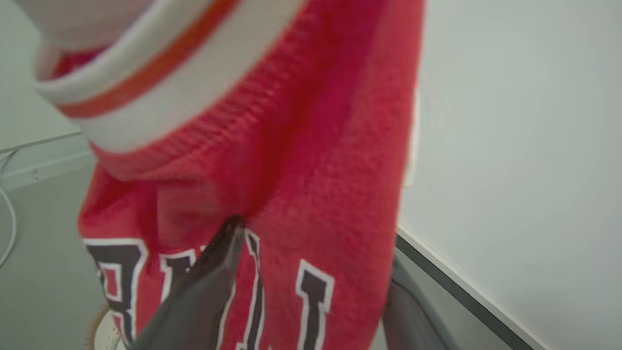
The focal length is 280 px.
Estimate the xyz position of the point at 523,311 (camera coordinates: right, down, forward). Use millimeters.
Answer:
(458, 291, 571)

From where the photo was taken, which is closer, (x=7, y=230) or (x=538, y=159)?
(x=7, y=230)

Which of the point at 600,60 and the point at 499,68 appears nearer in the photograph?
the point at 600,60

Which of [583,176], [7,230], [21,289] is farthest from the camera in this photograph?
[583,176]

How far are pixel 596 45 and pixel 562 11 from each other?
0.069m

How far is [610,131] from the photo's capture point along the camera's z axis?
0.417 meters

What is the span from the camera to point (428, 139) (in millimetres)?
642

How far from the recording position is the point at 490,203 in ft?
1.894

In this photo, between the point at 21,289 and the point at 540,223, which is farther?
the point at 540,223

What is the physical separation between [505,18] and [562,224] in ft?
1.206

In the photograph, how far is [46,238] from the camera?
40.5cm

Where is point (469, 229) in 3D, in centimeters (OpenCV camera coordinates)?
(35.4, 12.2, 62.5)

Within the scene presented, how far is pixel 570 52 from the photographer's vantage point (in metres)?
0.433

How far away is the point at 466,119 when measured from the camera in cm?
57.4

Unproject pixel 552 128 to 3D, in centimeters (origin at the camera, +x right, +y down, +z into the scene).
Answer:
(39.9, -7.7, 47.3)

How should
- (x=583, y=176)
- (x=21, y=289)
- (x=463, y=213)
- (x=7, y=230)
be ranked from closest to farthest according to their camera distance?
(x=21, y=289)
(x=7, y=230)
(x=583, y=176)
(x=463, y=213)

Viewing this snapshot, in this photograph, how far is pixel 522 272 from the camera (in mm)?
560

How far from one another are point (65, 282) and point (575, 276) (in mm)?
840

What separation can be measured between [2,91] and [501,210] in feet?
3.026

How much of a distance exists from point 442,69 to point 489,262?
1.387ft

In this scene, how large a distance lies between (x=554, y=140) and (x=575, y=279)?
0.263 meters

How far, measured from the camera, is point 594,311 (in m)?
0.477

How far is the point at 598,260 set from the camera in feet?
1.503
